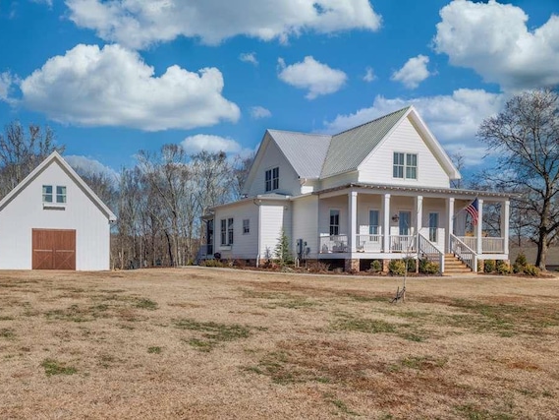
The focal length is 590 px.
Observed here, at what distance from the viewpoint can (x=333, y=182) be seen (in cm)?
3269

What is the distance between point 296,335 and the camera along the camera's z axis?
34.1 ft

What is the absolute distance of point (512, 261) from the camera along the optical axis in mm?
60344

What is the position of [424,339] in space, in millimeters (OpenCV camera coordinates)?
(2619, 2337, 10623)

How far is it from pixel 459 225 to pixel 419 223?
175 inches

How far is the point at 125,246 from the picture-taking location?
225 feet

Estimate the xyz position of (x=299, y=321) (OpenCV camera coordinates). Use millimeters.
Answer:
(397, 2246, 11877)

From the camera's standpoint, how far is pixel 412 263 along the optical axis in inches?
1104

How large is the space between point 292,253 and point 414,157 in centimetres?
858

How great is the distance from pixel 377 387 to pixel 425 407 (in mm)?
818

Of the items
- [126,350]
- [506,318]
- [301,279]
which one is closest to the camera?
[126,350]

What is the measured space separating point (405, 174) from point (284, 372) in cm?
2543

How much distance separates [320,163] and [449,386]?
90.7ft

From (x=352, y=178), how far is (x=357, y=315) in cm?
1870

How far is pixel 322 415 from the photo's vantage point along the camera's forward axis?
641 centimetres

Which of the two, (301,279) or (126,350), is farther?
(301,279)

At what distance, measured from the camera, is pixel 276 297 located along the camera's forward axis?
1563 cm

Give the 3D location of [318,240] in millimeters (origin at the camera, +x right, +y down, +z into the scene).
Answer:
(2049, 1590, 30655)

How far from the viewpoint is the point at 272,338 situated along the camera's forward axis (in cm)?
1002

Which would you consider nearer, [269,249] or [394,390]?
[394,390]

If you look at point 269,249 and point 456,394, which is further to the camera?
point 269,249

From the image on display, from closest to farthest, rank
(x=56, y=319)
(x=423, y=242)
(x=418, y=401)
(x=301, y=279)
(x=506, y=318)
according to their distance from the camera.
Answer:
(x=418, y=401), (x=56, y=319), (x=506, y=318), (x=301, y=279), (x=423, y=242)

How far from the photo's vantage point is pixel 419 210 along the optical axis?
29.3 metres
